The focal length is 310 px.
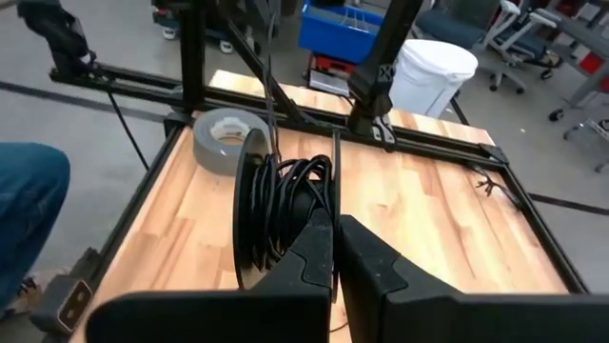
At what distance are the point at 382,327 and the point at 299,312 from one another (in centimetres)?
3.4

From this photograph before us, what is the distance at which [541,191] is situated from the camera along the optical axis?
82.58 inches

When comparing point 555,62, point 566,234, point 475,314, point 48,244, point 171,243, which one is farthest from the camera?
point 555,62

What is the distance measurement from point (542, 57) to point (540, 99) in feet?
1.398

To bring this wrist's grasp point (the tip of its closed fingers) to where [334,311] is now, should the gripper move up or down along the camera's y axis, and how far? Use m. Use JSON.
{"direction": "down", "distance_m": 0.168}

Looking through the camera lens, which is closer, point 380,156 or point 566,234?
point 380,156

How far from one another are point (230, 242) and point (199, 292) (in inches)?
17.18

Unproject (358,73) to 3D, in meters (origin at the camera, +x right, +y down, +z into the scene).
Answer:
(0.104, -0.198, 0.613)

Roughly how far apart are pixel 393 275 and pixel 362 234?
2.3cm

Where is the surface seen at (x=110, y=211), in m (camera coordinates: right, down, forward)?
(-0.814, 0.159, 1.272)

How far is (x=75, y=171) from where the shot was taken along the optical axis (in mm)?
1367

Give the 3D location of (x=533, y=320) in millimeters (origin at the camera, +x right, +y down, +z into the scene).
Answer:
(27, 17, 36)

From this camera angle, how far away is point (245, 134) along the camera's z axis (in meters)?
0.591

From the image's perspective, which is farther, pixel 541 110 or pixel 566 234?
pixel 541 110

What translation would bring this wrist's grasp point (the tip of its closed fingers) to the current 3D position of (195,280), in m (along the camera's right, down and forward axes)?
(-0.155, 0.122, 0.292)

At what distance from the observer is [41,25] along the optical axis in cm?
53.1

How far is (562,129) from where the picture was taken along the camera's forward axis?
2.865 meters

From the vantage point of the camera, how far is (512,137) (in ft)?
8.325

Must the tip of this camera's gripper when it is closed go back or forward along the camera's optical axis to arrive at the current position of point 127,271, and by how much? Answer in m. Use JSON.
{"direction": "forward", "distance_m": 0.281}

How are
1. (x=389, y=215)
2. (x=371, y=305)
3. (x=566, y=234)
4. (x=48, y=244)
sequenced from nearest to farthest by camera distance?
1. (x=371, y=305)
2. (x=389, y=215)
3. (x=48, y=244)
4. (x=566, y=234)

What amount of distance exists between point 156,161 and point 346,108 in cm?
46.7

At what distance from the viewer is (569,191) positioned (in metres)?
2.173

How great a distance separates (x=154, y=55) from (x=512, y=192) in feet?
7.492

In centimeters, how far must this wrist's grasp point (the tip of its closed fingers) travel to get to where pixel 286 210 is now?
2.4

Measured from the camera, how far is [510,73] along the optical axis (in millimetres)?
3260

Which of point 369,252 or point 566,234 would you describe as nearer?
point 369,252

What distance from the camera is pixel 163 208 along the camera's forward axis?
466 mm
